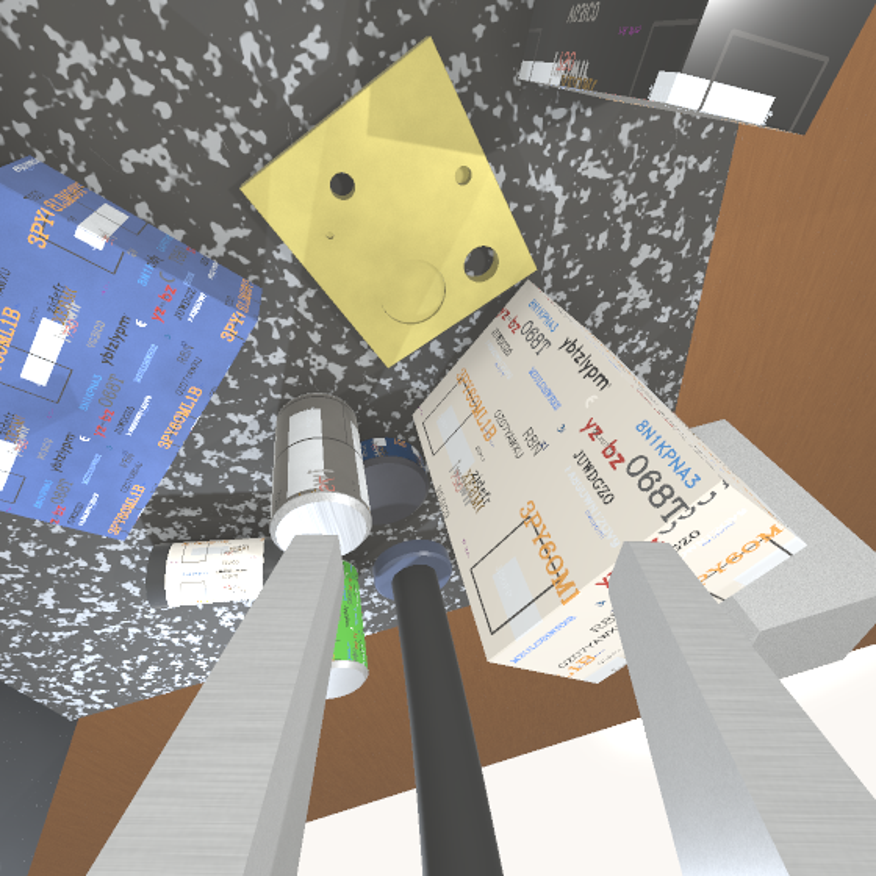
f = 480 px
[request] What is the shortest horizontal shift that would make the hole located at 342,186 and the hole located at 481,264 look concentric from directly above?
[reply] 106 mm
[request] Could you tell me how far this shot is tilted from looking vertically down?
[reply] 41°
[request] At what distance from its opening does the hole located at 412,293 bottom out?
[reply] 3 mm
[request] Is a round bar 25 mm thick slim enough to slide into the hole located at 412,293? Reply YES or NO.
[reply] YES
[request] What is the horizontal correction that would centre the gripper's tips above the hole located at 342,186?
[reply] 19 mm
